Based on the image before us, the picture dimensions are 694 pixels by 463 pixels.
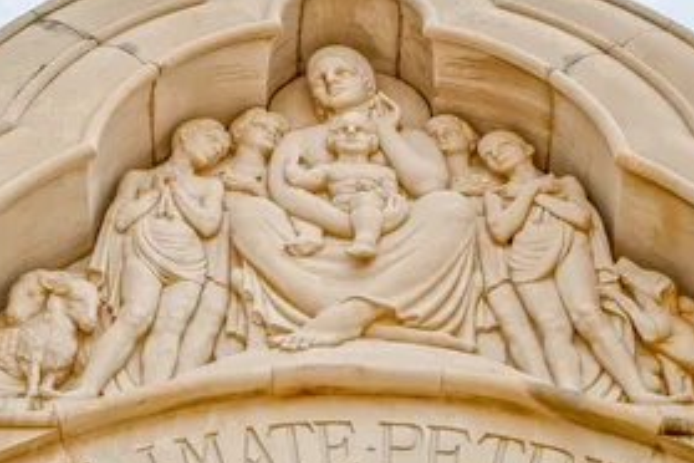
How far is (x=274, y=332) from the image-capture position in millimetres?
8166

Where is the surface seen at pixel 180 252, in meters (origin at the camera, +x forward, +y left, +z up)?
(8.60, 0.89, -0.11)

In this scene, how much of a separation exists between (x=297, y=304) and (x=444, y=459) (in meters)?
1.34

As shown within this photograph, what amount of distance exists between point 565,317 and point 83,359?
2490 millimetres

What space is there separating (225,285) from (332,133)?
1.43 metres

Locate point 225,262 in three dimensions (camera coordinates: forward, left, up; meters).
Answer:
(8.67, 0.66, -0.17)

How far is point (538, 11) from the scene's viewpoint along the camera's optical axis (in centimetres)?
971

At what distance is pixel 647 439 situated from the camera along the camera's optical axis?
749cm

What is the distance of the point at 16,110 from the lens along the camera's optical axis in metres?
8.81

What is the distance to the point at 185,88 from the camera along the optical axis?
955 centimetres

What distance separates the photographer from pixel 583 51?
9473 mm

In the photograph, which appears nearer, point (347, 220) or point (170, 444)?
point (170, 444)

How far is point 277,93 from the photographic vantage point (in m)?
10.2

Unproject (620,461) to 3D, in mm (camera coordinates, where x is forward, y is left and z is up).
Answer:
(7429, -1255, -1054)

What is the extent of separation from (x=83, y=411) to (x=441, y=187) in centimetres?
275

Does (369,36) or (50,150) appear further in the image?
(369,36)

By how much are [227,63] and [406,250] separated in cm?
186

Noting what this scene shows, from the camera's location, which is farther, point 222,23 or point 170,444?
point 222,23

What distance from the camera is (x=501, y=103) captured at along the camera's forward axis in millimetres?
9703

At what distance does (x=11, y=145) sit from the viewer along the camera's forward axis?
8.64 meters

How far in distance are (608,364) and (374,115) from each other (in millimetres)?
2499
